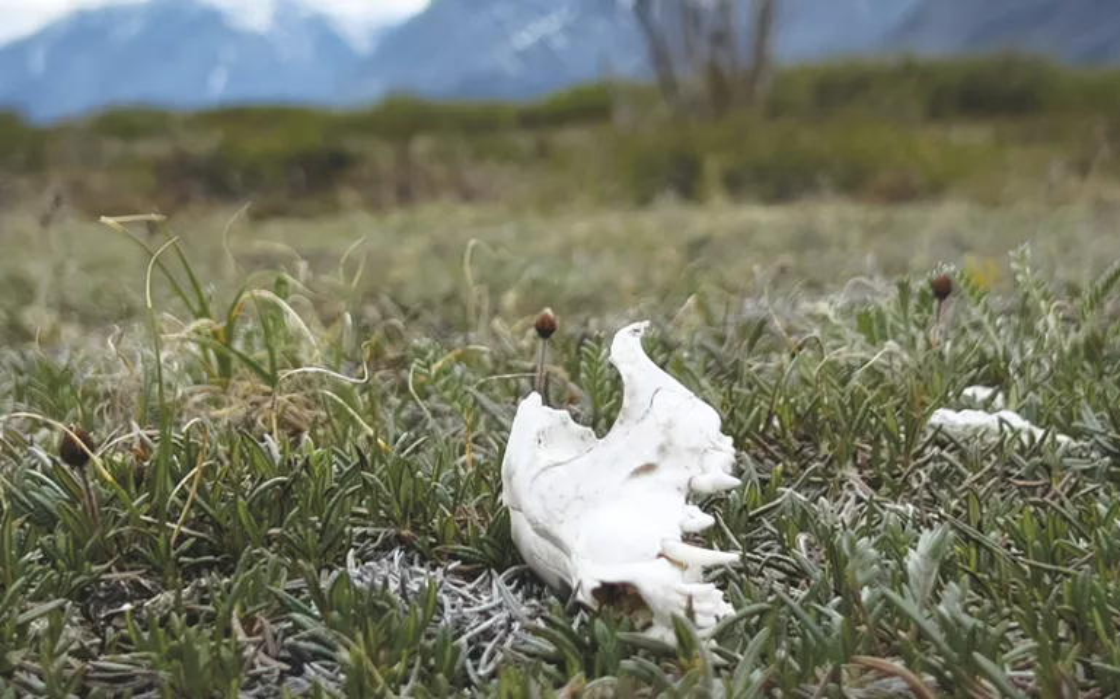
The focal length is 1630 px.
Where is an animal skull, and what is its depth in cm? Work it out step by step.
Pixel: (624, 494)
Endpoints: (615, 337), (656, 637)
Size in the image = sqrt((656 - 615)^2 + (637 - 337)^2) = 303 px
Real size: about 9.0 cm
Distance from the camera = focal length * real size / size in the image = 1630 * 9.0 / 303 = 48.4 cm
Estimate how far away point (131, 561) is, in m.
0.522
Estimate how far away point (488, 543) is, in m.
0.522
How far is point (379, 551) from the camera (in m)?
0.538
